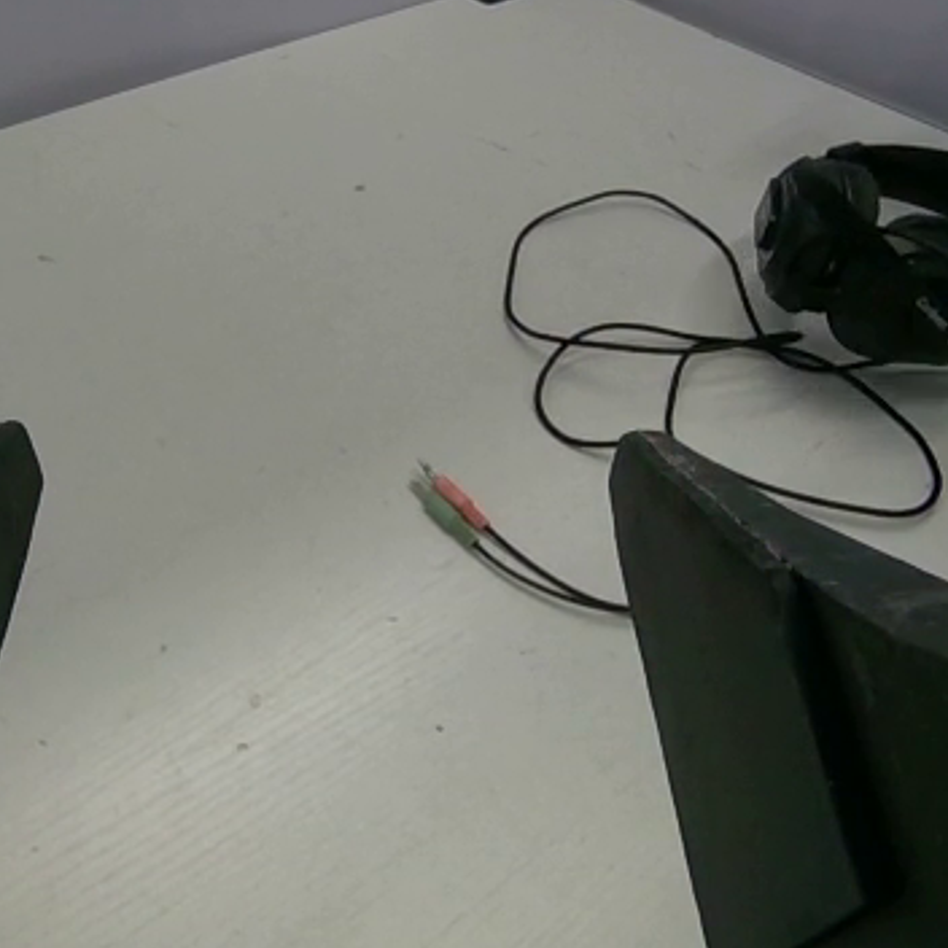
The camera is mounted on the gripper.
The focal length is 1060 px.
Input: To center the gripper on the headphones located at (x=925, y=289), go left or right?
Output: right
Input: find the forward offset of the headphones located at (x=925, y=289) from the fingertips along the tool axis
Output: 10 inches
